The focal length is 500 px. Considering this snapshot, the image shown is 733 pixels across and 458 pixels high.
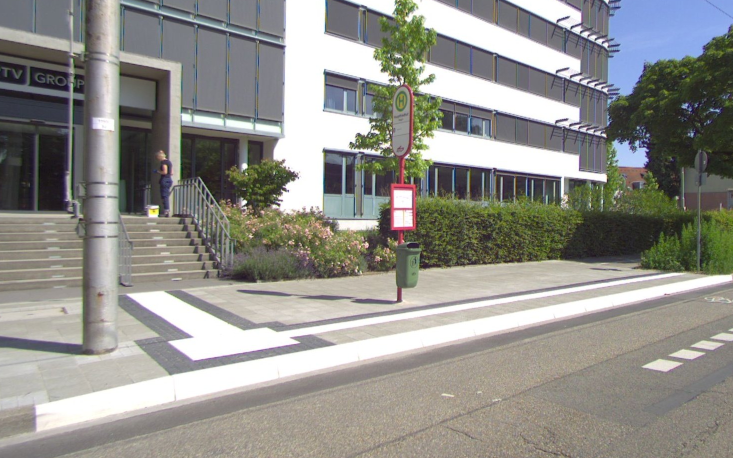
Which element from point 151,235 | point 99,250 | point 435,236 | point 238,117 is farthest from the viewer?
point 238,117

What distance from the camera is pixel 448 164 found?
80.8 feet

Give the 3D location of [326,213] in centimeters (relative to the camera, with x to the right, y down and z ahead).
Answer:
(-163, -64, 2062)

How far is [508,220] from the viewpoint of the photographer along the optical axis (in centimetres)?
1499

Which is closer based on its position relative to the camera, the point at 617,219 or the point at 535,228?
the point at 535,228

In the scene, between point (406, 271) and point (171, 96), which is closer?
point (406, 271)

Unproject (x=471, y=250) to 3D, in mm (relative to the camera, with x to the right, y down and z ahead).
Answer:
(3055, 592, 14265)

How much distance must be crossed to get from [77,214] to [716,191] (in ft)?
232

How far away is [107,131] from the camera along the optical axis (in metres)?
18.7

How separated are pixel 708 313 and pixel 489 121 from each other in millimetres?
19850

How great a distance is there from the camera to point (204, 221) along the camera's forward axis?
40.1 feet

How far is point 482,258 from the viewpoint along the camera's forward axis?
1455 cm

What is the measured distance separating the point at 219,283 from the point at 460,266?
6742 mm

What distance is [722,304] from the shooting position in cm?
859

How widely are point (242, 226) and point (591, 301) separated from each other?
8.02 metres

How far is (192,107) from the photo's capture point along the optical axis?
1673 cm

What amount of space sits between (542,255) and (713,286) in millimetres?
5641

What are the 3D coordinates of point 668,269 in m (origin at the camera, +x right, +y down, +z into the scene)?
(8.57, 1.11, 13.60)

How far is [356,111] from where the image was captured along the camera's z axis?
21381 mm

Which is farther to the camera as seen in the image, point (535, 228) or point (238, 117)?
point (238, 117)

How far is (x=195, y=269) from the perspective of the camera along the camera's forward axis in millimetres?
10985

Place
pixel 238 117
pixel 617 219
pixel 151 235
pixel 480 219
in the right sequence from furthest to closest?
pixel 617 219 > pixel 238 117 > pixel 480 219 > pixel 151 235

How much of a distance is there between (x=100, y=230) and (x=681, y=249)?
1542cm
